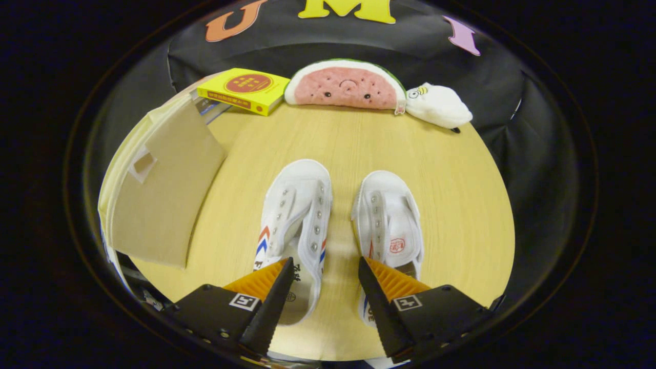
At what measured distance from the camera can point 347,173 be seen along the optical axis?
0.273 metres

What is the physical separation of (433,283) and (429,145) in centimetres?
31.9

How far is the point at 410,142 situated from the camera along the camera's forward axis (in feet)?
1.049

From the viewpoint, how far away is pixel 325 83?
0.990 feet

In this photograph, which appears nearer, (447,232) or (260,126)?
(447,232)

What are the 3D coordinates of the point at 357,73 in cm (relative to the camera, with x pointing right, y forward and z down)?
(5.7, 28.5, -29.9)

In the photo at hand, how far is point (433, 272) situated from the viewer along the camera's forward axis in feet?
0.597

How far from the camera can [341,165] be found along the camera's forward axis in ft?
0.926

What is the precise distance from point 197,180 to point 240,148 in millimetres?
124

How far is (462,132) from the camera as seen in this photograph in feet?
1.200

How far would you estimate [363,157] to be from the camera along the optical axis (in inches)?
11.52

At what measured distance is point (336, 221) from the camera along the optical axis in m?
0.231

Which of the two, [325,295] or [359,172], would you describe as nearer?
[325,295]

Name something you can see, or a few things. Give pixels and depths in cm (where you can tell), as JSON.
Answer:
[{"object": "watermelon-slice plush", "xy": [346, 86], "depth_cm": 30.7}, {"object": "tabletop", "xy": [451, 205], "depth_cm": 24.0}, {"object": "yellow book", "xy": [243, 91], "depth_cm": 31.1}, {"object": "storage box", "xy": [159, 200]}, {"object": "small white plush", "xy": [438, 105], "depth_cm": 29.4}]

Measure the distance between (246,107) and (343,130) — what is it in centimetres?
25.4

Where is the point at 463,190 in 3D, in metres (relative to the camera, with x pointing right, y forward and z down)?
(0.262, 0.256, 0.009)

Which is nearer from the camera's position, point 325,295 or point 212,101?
point 325,295

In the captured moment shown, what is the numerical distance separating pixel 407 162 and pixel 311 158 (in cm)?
18.1
